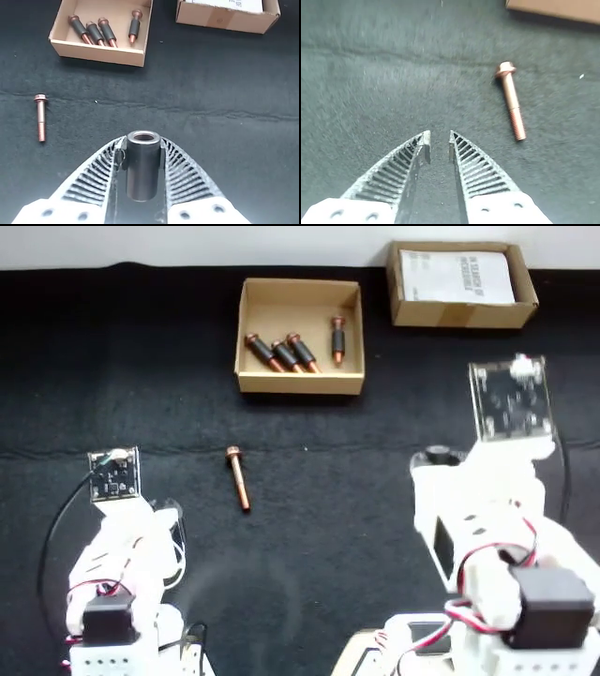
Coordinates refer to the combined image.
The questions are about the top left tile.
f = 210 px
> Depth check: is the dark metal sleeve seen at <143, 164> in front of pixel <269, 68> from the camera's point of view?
yep
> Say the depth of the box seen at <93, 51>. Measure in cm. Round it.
The camera is 36 cm from the box seen at <93, 51>.
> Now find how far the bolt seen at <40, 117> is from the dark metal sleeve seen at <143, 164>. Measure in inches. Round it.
Roughly 11 in.
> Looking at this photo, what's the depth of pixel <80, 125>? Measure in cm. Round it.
It's about 35 cm away.
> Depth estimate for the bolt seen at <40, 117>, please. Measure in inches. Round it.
Maybe 13 in.
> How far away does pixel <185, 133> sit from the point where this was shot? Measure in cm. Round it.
It's roughly 35 cm from the lens.
